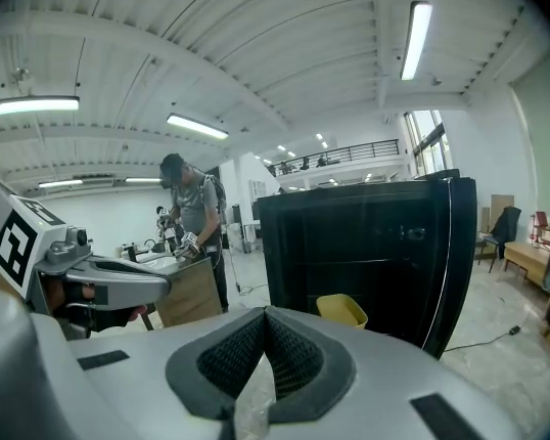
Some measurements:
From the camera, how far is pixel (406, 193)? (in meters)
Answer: 0.233 meters
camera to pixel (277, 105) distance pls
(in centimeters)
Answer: 248.8 centimeters
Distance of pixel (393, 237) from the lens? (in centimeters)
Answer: 31.4 centimeters
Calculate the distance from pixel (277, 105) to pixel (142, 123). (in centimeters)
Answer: 239.6 centimeters
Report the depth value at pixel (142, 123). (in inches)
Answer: 75.5 inches
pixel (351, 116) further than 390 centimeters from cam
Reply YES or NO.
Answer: NO
